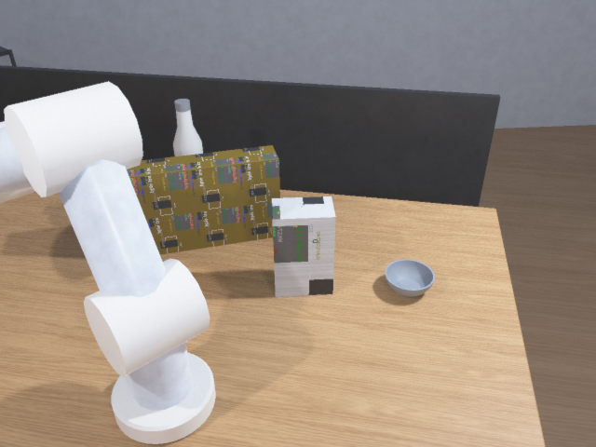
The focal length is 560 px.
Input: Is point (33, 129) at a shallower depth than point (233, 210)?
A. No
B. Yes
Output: B. Yes
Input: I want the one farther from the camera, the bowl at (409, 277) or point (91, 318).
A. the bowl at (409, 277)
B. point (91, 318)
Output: A. the bowl at (409, 277)
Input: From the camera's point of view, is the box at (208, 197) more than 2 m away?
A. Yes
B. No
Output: B. No
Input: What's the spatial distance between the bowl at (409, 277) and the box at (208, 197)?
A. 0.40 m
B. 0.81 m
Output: A. 0.40 m
